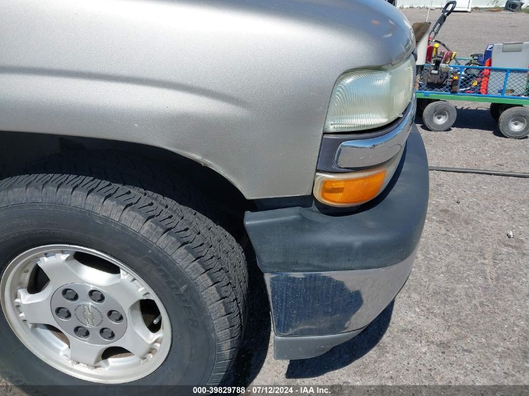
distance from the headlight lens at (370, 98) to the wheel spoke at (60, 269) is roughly 0.84 m
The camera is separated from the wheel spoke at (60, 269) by 1.59 m.
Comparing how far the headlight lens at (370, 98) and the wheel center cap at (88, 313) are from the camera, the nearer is the headlight lens.
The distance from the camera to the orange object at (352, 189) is 1.47 m.
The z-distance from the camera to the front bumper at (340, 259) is 1.48 m.
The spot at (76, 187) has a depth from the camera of 1.48 m.
